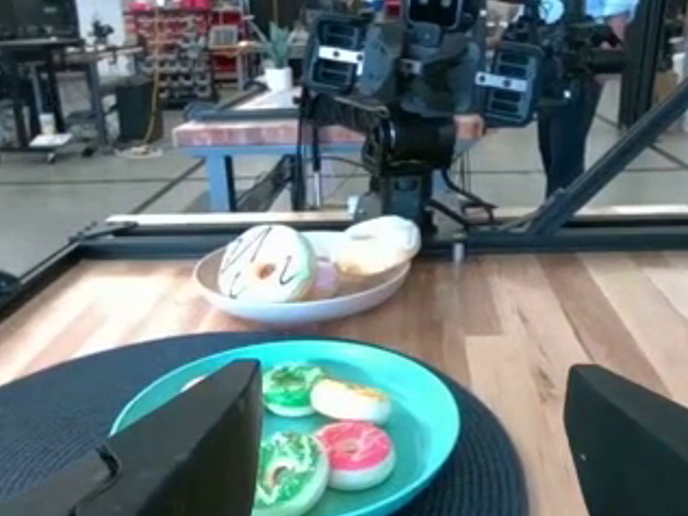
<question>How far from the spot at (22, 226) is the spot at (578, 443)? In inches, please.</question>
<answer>roughly 150.8 inches</answer>
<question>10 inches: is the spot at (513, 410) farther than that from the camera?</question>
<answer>yes</answer>
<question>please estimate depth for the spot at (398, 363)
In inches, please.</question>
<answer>The spot at (398, 363) sits about 18.7 inches away.</answer>
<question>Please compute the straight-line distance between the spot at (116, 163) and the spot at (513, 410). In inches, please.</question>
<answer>Close to 188.1 inches.</answer>
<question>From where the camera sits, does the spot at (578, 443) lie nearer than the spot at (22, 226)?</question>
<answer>yes</answer>
